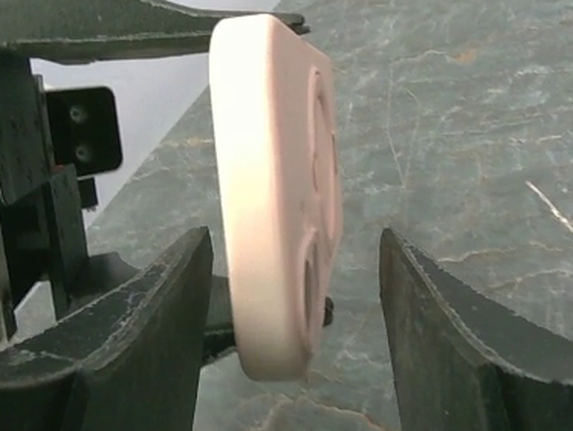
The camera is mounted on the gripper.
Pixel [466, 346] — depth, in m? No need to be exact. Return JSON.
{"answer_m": 0.08}
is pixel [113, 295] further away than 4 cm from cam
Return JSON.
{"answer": true}
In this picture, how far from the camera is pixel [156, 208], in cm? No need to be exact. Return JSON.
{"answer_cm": 49}
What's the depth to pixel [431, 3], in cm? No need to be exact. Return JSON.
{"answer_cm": 48}
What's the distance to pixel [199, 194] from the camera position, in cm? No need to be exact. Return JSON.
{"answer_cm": 47}
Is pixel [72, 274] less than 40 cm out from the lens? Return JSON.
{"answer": true}
